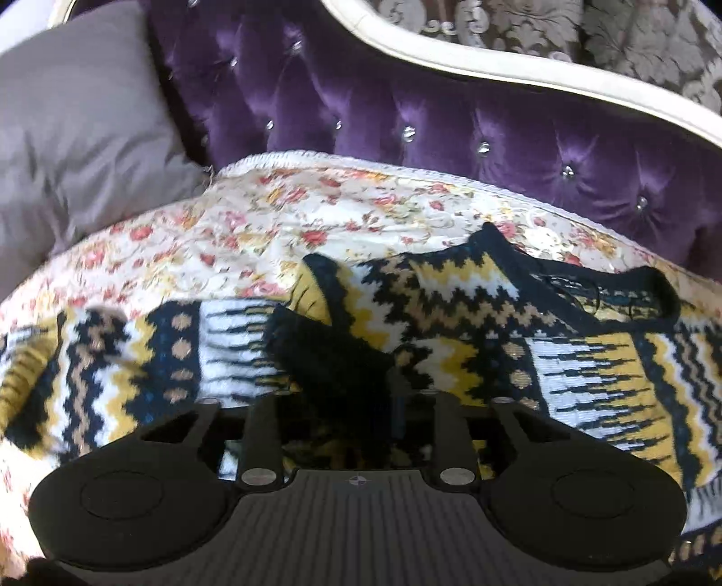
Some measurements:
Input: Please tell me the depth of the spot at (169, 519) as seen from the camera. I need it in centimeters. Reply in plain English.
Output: Somewhere near 4.3 cm.
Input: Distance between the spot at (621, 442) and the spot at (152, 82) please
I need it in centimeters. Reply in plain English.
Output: I get 52.3 cm.
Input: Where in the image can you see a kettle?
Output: I can't find the kettle in this picture.
